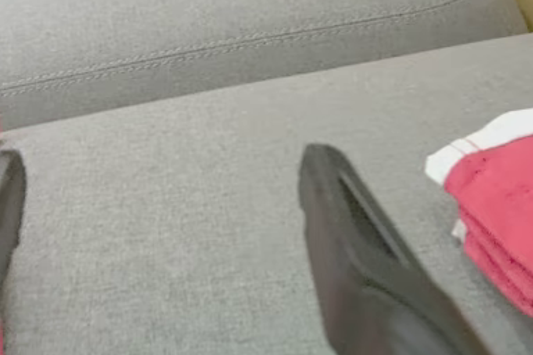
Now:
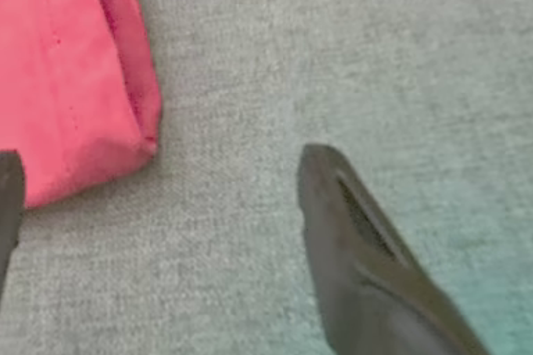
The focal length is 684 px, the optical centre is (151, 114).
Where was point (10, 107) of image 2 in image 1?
out of view
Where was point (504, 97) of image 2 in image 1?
out of view
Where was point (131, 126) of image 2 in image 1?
out of view
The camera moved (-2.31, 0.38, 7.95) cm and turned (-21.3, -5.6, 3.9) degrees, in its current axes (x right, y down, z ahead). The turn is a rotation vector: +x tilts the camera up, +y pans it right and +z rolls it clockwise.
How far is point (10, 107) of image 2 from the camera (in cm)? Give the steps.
In image 1: out of view, so can't triangulate
Depth ≈ 14.8 cm
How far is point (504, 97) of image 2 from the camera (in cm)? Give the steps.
In image 1: out of view, so can't triangulate
Depth ≈ 12.5 cm
